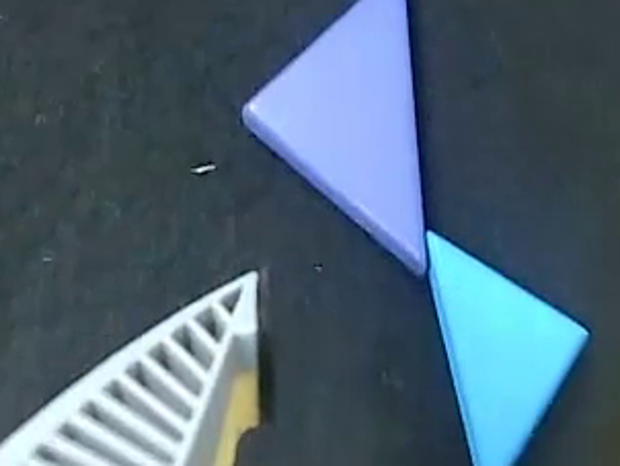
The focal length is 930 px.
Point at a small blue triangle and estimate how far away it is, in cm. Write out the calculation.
Pixel: (504, 354)
Edge pixels: (451, 367), (588, 335)
Size in pixels = sqrt((588 - 451)^2 + (367 - 335)^2) = 141 px
Real size: about 2.6 cm
Distance from the camera = focal length * real size / size in pixels = 930 * 2.6 / 141 = 17.1 cm
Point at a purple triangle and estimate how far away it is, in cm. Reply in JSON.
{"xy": [352, 113], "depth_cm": 19.0}
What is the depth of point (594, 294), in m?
0.18
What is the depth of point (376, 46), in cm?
19.6
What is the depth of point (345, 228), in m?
0.19
